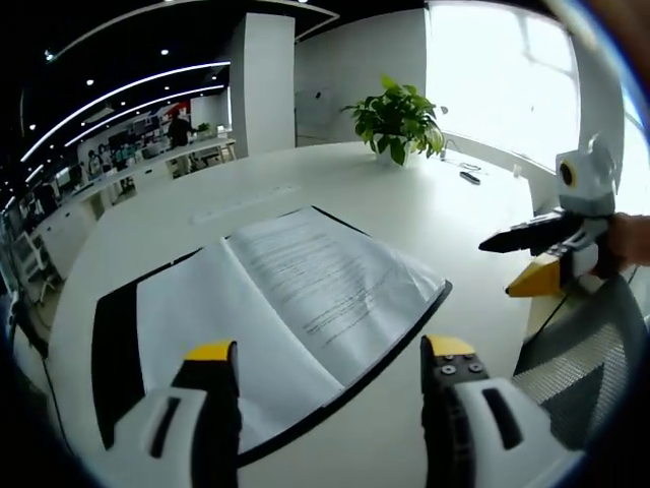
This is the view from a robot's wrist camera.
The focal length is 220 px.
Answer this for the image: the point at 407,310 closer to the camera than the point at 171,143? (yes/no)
yes
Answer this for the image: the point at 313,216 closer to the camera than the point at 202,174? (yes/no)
yes
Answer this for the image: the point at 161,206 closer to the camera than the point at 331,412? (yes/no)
no
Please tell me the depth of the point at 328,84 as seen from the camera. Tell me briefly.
About 101.8 inches.
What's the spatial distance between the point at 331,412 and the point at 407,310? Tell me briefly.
That's roughly 5.1 inches.
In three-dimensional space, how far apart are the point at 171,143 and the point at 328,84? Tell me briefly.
I'd say 125.7 inches.
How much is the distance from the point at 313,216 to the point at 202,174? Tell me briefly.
That's roughly 26.0 inches.
